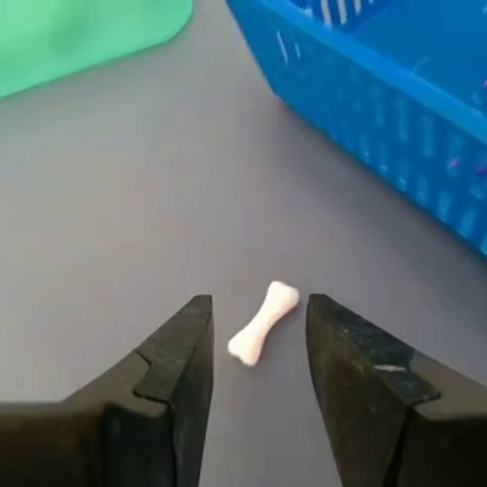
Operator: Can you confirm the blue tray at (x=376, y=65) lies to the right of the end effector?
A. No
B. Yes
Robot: B
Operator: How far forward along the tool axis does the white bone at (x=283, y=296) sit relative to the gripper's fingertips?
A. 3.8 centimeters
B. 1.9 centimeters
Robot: B
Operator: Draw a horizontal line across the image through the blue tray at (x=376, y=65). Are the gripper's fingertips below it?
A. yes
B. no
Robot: A
